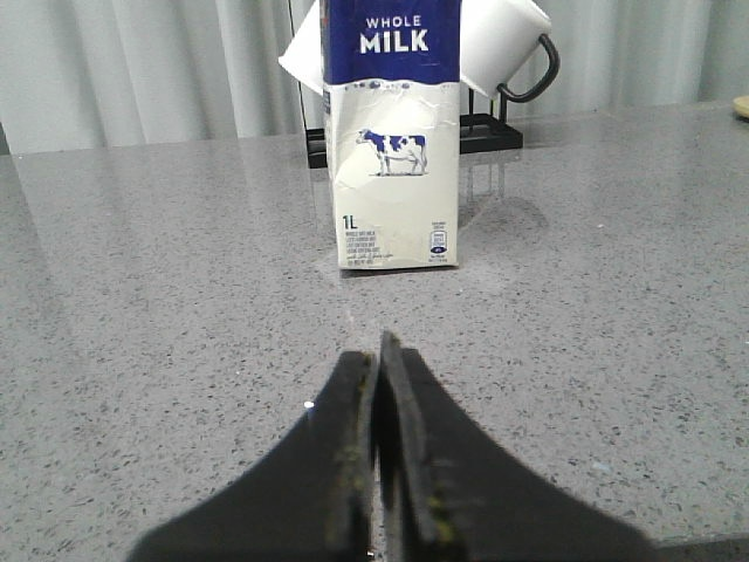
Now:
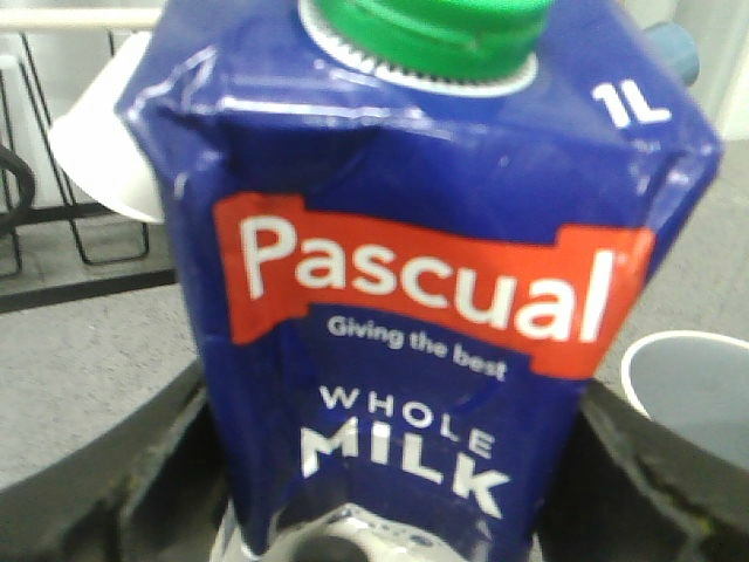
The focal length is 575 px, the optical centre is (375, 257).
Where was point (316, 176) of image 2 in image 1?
out of view
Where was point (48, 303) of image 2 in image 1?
hidden
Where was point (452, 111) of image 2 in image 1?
out of view
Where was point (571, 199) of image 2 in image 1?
out of view
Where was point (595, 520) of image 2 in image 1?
on the gripper
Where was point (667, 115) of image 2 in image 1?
out of view
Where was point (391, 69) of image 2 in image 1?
out of view
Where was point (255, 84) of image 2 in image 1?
out of view
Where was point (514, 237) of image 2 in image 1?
out of view
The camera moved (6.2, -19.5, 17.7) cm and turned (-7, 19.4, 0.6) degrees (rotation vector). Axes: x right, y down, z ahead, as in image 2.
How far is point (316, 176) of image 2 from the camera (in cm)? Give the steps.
Match in image 1: out of view, so can't triangulate
Depth by eye ≈ 6.8 cm
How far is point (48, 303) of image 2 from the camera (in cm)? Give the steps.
Match in image 1: hidden, so can't triangulate
Depth by eye ≈ 37.2 cm
